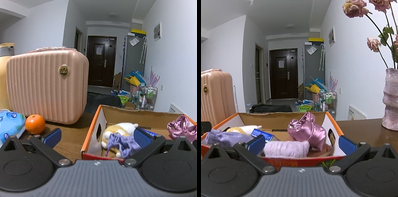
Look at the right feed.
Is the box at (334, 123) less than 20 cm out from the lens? no
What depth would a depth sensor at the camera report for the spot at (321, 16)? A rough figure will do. 235 cm
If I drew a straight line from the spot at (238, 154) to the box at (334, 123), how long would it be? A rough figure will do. 25 cm
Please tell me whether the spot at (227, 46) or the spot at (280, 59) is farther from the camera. the spot at (280, 59)
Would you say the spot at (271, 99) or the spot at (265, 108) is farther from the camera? the spot at (271, 99)
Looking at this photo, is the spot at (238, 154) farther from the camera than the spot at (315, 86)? no
